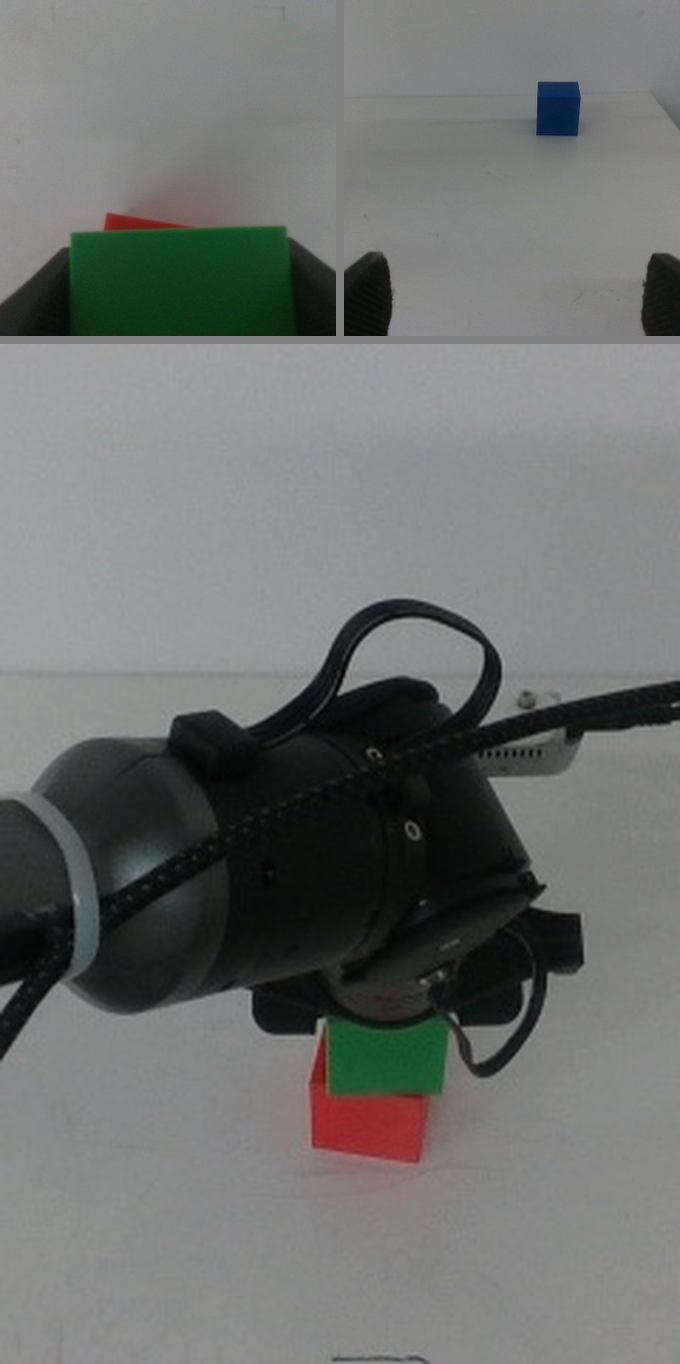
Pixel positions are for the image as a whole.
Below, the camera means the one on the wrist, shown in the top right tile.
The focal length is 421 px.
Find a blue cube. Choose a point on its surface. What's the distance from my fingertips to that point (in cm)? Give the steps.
Where the fingertips would meet: at (516, 283), depth ≈ 11.9 cm
Blue cube: at (558, 108), depth ≈ 49.6 cm
Ahead = object depth − fingertip depth = 49.6 − 11.9 = 37.7 cm
Right of the fingertips ≈ 7.3 cm
Down from the fingertips ≈ -10.4 cm
Straight-line distance = √(ahead² + right² + down²) = √(37.7² + 7.3² + (-10.4)²) = 39.8 cm
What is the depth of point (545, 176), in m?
0.44
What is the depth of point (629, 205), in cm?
38.9
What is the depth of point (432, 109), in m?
0.61
